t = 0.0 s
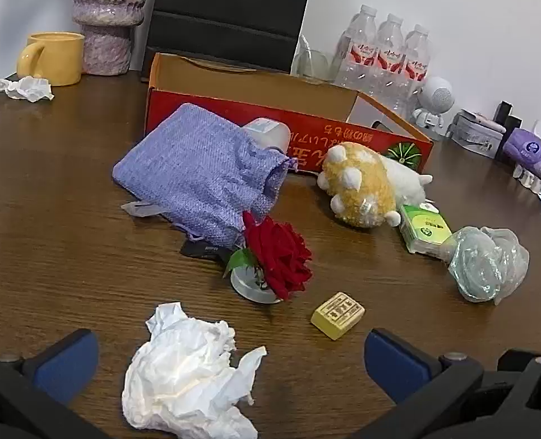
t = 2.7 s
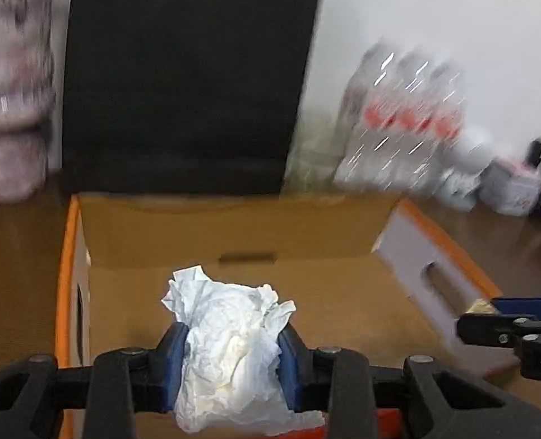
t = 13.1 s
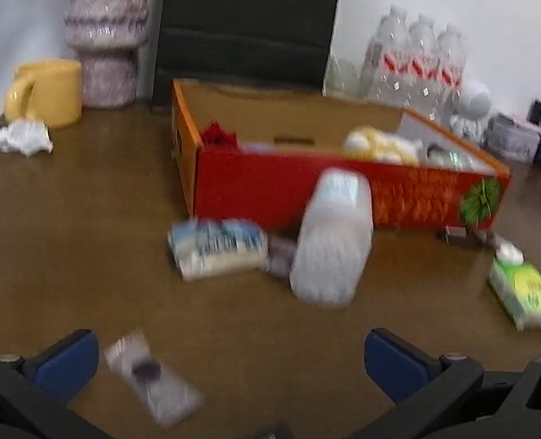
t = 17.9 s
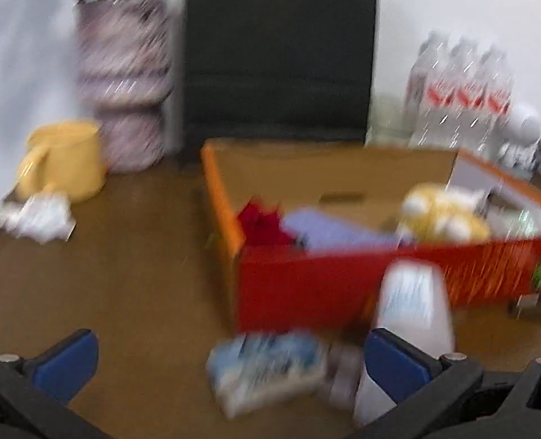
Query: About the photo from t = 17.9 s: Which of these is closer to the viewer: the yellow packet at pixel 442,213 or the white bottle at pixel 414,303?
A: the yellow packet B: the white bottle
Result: B
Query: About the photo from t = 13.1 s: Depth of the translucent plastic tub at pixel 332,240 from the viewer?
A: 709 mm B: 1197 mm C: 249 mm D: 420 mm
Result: C
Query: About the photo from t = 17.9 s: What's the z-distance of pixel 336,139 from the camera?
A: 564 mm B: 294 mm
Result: A
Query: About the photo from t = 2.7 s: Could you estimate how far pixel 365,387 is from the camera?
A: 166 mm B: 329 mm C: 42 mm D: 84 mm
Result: D
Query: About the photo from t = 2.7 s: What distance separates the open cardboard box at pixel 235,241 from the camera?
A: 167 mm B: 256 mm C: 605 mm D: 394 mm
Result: D
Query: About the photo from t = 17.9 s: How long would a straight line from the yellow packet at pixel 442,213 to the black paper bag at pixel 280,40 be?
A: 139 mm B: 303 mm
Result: B
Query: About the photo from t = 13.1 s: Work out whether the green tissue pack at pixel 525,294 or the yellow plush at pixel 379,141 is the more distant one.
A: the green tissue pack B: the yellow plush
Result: B
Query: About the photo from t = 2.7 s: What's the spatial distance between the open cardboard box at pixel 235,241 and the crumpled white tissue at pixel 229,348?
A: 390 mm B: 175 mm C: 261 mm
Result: C
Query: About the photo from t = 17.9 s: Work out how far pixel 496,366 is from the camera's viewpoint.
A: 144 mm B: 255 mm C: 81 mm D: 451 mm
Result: B
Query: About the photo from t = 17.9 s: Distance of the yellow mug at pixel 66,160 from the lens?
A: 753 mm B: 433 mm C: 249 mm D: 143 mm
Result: B
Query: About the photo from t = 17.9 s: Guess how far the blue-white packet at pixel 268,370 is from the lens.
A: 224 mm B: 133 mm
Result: A
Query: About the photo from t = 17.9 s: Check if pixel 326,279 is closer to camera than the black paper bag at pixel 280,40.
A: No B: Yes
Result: B
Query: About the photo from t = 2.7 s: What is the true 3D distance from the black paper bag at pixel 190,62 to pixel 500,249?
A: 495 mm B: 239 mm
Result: A
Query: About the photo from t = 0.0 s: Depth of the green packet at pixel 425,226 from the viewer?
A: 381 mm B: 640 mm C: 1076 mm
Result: A
